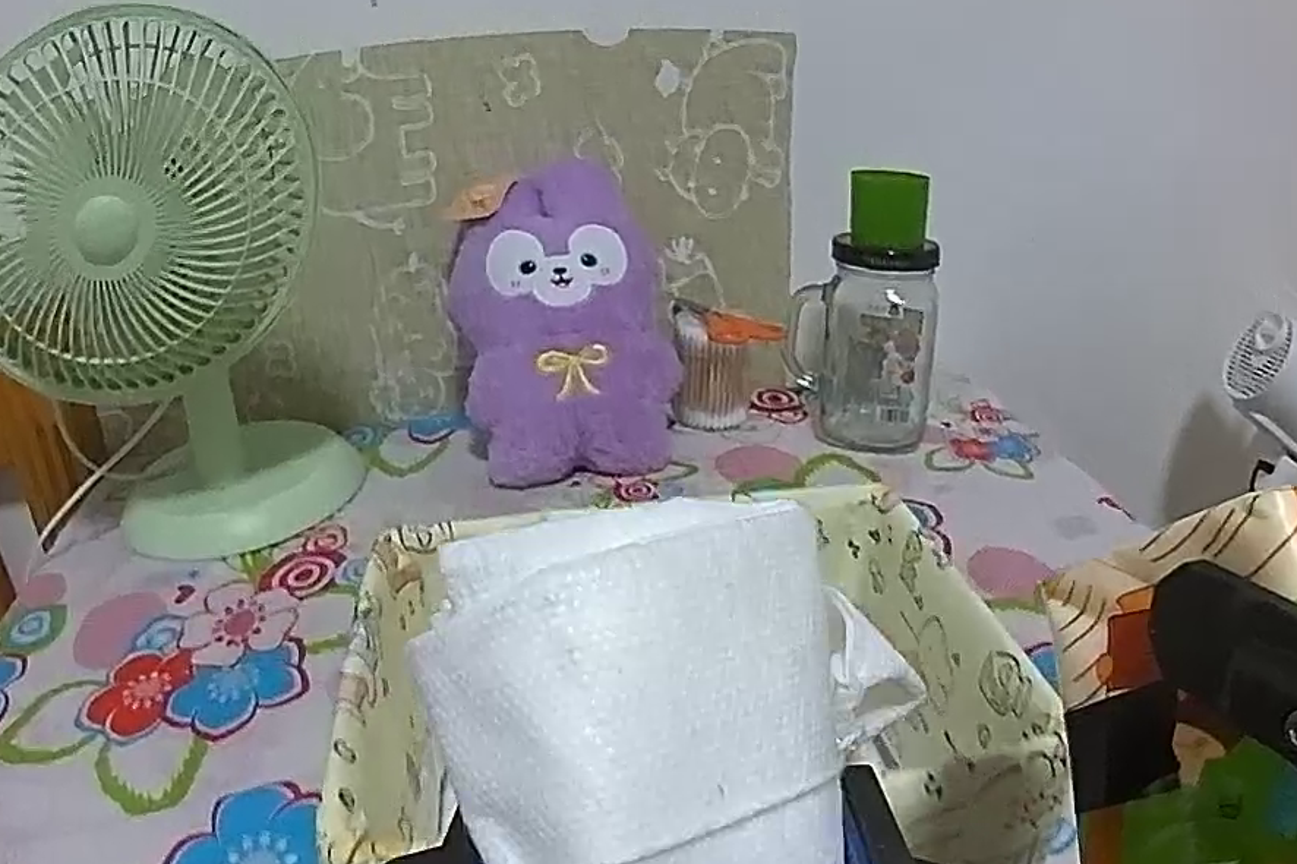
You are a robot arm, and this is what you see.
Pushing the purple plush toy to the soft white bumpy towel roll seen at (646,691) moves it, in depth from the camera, closer
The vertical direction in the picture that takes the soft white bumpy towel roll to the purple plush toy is up.
